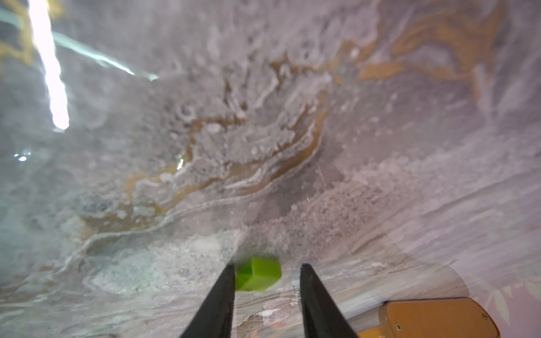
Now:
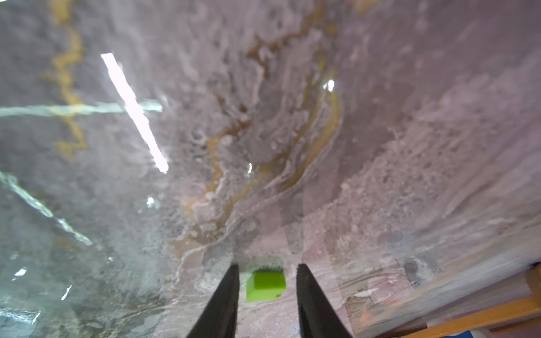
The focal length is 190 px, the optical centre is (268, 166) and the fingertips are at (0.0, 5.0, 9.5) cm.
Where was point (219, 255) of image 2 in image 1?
[139, 247]
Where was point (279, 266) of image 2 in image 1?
[201, 272]
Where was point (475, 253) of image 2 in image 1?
[356, 288]
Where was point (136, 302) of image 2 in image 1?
out of view
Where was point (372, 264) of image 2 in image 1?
[285, 285]
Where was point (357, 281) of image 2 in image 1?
[266, 299]
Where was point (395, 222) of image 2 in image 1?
[316, 249]
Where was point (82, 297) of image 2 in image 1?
out of view
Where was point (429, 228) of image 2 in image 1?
[337, 260]
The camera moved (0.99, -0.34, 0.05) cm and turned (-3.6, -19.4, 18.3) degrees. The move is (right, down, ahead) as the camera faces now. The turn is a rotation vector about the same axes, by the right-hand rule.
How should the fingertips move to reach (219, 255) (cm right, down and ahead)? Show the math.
In image 1: (139, 247)
Lens distortion: small
Corrected for the turn = (139, 247) rotated by (3.6, 19.4, -18.3) degrees = (243, 246)
Shift in x = 243 - 219 = 24 px
Pixels from centre = 243 - 268 = -25 px
Depth = (focal length * move right - pixels from centre * move ahead) / shift = (190 * 0.99 - (-25) * 0.05) / 24 = (188.1 - (-1.25)) / 24 = 189.35 / 24 = 7.9 cm
Right of the camera: about -2.0 cm
Down from the camera: about 3.5 cm
Offset = (right, down, depth) - fingertips = (-2.0, 3.5, 7.9) - (0.0, 5.0, 9.5) = (-2.0, -1.5, -1.6) cm
Between the fingers? no
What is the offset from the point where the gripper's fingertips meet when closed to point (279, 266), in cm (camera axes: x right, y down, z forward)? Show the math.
In image 1: (201, 272)
Lens distortion: small, but non-square pixels can throw off triangulation
Depth: about 9.9 cm
Right of the camera: about 0.6 cm
Down from the camera: about 4.9 cm
Offset = (right, down, depth) - fingertips = (0.6, 4.9, 9.9) - (0.0, 5.0, 9.5) = (0.6, -0.1, 0.4) cm
Between the fingers? yes
